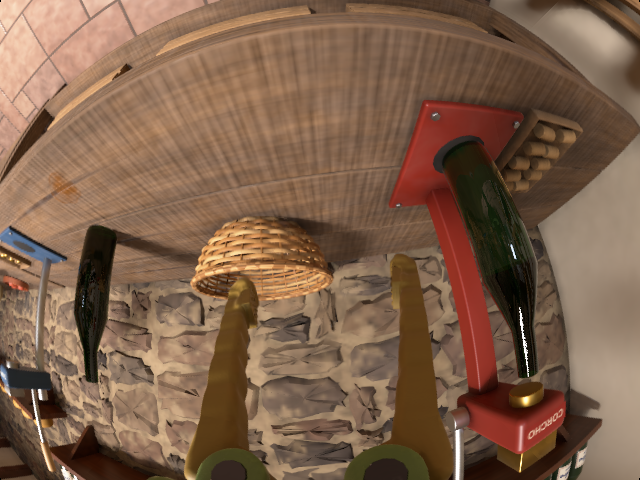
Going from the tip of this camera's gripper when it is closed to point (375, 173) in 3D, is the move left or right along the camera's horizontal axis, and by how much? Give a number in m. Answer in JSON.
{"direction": "right", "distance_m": 0.077}

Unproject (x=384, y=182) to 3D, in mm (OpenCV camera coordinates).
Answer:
(98, -87, 348)

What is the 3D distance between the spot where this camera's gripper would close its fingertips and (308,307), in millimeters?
506

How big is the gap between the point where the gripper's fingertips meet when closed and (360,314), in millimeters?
495

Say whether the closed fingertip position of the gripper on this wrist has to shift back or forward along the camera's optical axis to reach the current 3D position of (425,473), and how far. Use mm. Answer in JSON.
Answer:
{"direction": "back", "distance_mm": 142}

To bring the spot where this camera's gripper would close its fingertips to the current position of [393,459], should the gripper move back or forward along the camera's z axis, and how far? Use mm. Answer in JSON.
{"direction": "back", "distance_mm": 136}

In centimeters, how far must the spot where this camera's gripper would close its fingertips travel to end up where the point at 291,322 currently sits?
49.7

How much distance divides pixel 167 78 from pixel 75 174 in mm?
219

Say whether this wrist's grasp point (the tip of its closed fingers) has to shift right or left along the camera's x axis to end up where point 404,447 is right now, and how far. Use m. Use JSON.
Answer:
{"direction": "right", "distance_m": 0.017}

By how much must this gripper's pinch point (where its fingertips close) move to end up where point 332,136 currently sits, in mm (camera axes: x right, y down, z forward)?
(12, -147, 82)

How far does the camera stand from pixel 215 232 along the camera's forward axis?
0.43 metres

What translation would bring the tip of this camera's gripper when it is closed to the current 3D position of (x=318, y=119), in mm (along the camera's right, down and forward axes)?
(-3, -155, 57)

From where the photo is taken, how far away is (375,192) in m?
0.37

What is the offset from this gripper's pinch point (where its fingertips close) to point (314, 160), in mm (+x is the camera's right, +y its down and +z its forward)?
(-9, -129, 117)

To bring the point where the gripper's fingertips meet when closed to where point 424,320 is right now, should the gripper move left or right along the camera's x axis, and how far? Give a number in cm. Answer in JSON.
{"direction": "right", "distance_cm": 4.1}

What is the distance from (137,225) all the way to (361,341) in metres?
0.60

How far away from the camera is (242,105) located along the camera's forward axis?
19.6cm

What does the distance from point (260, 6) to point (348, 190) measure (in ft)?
2.21

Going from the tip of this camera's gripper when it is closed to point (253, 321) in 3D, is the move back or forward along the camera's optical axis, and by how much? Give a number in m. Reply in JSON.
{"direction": "back", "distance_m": 0.034}

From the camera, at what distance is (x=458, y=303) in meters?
0.30
